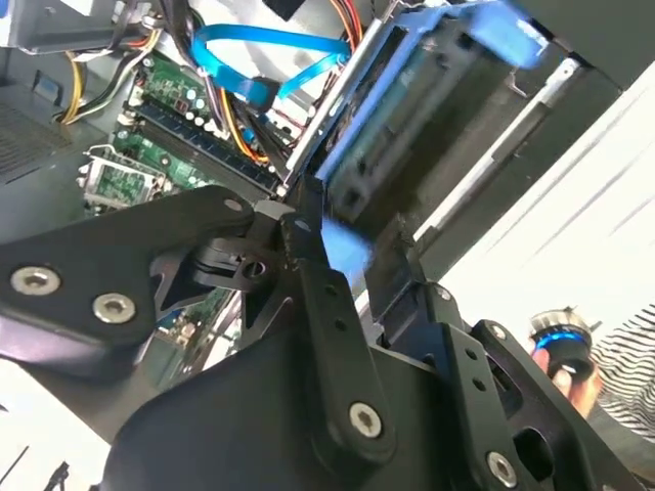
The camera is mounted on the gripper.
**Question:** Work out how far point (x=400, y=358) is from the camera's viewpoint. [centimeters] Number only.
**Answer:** 9.0

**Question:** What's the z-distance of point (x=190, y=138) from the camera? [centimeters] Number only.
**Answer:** 33.6

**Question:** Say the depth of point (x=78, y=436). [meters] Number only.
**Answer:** 0.060

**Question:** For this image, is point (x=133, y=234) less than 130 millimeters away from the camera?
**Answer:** Yes

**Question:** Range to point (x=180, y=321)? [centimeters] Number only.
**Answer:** 45.1

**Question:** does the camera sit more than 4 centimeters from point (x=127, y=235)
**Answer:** Yes

